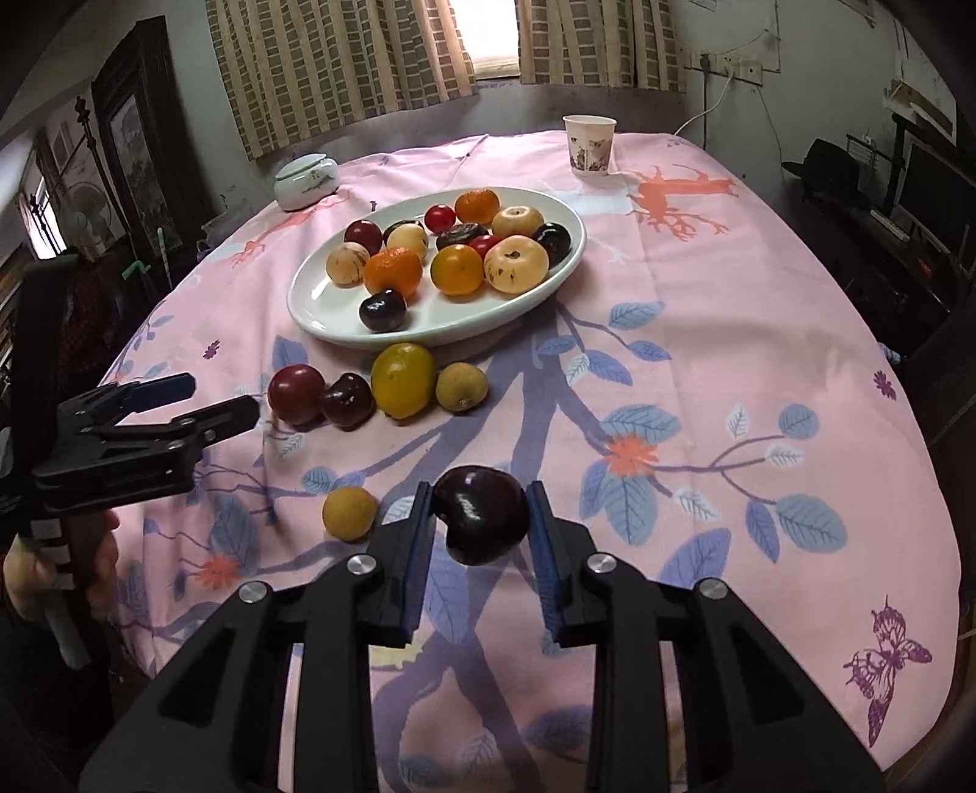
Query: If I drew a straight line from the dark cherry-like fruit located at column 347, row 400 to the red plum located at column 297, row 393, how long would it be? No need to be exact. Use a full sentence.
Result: The 3D distance between the dark cherry-like fruit located at column 347, row 400 and the red plum located at column 297, row 393 comes to 3 cm.
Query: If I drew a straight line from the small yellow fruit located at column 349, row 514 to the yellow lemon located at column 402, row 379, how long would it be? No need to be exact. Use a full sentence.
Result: The 3D distance between the small yellow fruit located at column 349, row 514 and the yellow lemon located at column 402, row 379 comes to 8 cm.
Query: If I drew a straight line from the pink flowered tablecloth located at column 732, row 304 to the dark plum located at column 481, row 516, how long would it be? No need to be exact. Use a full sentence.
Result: The 3D distance between the pink flowered tablecloth located at column 732, row 304 and the dark plum located at column 481, row 516 comes to 23 cm.
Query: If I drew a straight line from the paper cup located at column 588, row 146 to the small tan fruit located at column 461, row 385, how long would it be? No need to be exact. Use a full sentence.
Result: The 3D distance between the paper cup located at column 588, row 146 and the small tan fruit located at column 461, row 385 comes to 41 cm.
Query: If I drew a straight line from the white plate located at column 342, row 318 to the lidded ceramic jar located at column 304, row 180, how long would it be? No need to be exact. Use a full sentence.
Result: The 3D distance between the white plate located at column 342, row 318 and the lidded ceramic jar located at column 304, row 180 comes to 47 cm.
